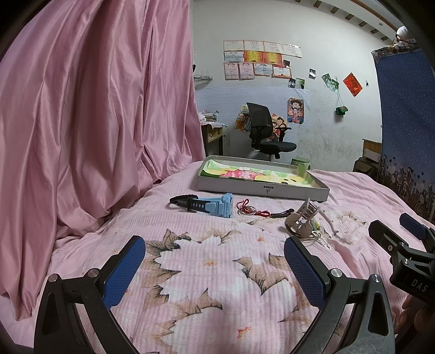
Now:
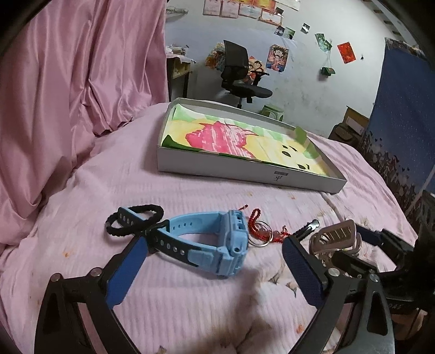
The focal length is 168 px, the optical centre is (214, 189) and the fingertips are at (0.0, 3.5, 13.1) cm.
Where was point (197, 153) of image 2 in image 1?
[218, 178]
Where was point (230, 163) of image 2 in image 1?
[236, 183]
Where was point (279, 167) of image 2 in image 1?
[266, 183]
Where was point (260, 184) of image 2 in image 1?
[257, 196]
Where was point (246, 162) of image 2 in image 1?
[245, 181]
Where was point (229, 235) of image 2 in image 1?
[223, 196]
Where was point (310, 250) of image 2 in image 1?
[285, 223]
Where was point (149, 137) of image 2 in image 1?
[192, 177]
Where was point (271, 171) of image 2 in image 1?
[261, 186]
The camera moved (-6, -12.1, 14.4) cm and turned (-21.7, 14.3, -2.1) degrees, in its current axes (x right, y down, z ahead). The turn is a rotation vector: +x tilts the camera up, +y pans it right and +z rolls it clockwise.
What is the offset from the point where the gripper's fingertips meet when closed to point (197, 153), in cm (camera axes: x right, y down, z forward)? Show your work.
Match in image 1: (218, 178)
Lens distortion: small
Corrected for the turn = (218, 178) rotated by (21.7, -14.3, 2.1) degrees = (175, 107)
Disparity in y = 107 − 153 = -46 px
Pixels from centre = 107 − 189 = -82 px
Depth = (focal length × move down − pixels from centre × move ahead) / disparity = (168 × (-12.1) − (-82) × 14.4) / (-46) = (-2032.8 − (-1180.8)) / (-46) = -852 / (-46) = 18.5 cm
Right of the camera = (x − centre x) × depth / focal length = (197 − 214) × 18.5 / 168 = -1.9 cm
Down from the camera = (y − centre y) × depth / focal length = (153 − 189) × 18.5 / 168 = -4.0 cm
From the fingertips = (right, down, depth) − fingertips = (-1.9, -4.0, 18.5) − (0.0, 3.5, 13.1) = (-1.9, -7.5, 5.4) cm
If I closed now, would that point be between the fingertips? no
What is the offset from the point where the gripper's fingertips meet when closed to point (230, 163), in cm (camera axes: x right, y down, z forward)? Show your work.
Match in image 1: (236, 183)
Lens distortion: small
Corrected for the turn = (236, 183) rotated by (21.7, -14.3, 2.1) degrees = (195, 115)
Disparity in y = 115 − 163 = -48 px
Pixels from centre = 115 − 189 = -74 px
Depth = (focal length × move down − pixels from centre × move ahead) / disparity = (168 × (-12.1) − (-74) × 14.4) / (-48) = (-2032.8 − (-1065.6)) / (-48) = -967.2 / (-48) = 20.2 cm
Right of the camera = (x − centre x) × depth / focal length = (230 − 214) × 20.2 / 168 = 1.9 cm
Down from the camera = (y − centre y) × depth / focal length = (163 − 189) × 20.2 / 168 = -3.1 cm
From the fingertips = (right, down, depth) − fingertips = (1.9, -3.1, 20.2) − (0.0, 3.5, 13.1) = (1.9, -6.6, 7.1) cm
If I closed now, would that point be between the fingertips? no
